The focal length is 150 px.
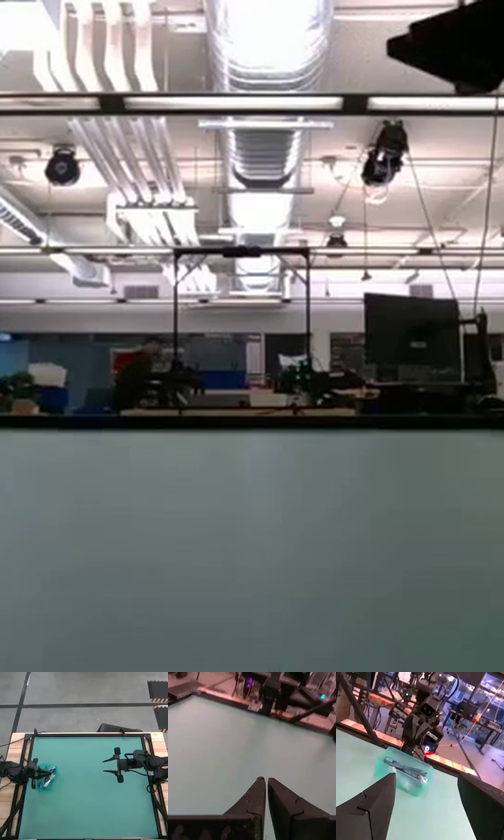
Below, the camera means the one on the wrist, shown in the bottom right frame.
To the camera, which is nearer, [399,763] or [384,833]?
[384,833]

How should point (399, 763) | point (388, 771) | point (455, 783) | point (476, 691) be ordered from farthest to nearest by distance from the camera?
1. point (476, 691)
2. point (455, 783)
3. point (399, 763)
4. point (388, 771)

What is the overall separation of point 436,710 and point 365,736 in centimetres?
36.1

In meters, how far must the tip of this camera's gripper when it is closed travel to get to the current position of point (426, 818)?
0.352

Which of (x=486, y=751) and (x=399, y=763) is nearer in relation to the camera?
(x=399, y=763)

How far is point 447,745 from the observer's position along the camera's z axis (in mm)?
3472

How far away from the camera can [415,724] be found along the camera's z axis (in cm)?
46.2

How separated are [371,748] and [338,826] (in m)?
0.603

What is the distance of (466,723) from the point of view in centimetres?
390.6

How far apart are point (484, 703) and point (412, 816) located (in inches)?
167.86

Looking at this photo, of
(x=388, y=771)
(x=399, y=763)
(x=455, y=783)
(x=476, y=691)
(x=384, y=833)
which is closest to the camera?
(x=384, y=833)

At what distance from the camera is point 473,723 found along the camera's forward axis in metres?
3.709

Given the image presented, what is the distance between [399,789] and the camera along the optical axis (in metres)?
0.479

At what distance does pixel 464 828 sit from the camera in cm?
45.0

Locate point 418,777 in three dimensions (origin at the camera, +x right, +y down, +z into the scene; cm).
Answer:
(-0.6, 6.7, 48.5)

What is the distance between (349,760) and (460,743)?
11.939 feet

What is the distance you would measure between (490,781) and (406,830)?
2701mm

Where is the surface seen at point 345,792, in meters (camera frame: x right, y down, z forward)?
(-0.195, 0.094, 0.388)

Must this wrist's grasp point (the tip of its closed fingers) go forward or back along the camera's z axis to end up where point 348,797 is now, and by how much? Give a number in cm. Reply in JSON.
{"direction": "forward", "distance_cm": 26.9}

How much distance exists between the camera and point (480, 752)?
4.022m

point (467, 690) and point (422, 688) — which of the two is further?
point (467, 690)

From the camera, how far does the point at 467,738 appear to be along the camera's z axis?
4186 millimetres

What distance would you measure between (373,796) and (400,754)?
0.471 meters

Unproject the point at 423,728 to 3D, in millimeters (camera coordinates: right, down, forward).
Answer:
(10, -86, 471)

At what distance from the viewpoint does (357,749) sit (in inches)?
22.41

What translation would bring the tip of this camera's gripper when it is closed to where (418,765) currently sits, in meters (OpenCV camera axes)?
(-0.014, 0.017, 0.418)

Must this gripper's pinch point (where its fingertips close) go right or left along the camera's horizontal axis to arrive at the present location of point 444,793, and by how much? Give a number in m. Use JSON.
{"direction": "right", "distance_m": 0.080}
